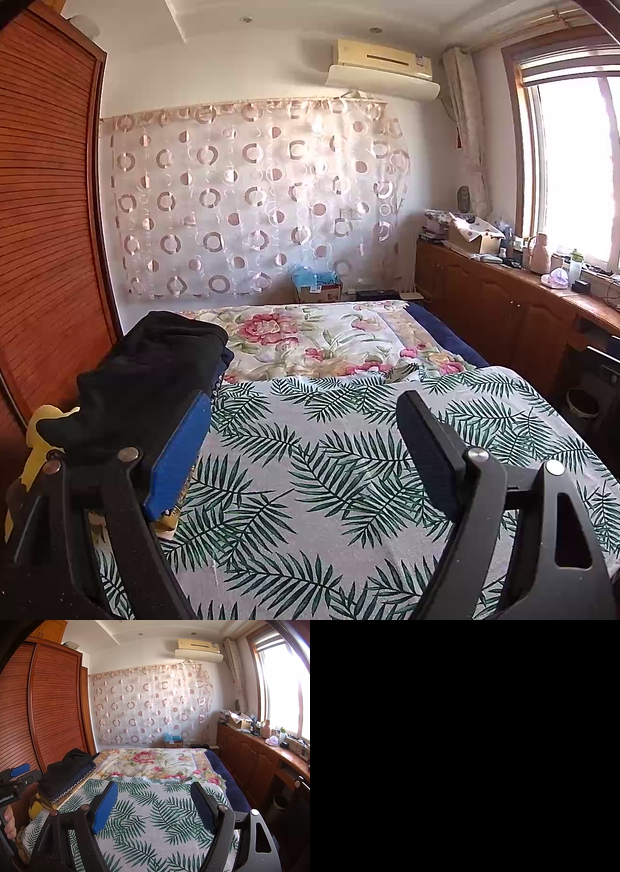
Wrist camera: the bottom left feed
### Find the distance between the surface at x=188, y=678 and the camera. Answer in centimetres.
179.4 centimetres

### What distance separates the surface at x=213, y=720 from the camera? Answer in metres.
2.027 metres

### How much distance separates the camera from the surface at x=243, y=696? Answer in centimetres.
153.6 centimetres

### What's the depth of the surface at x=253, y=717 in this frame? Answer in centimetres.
146.8 centimetres

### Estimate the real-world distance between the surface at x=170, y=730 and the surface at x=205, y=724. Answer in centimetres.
64.3 centimetres

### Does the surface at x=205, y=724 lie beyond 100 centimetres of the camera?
yes

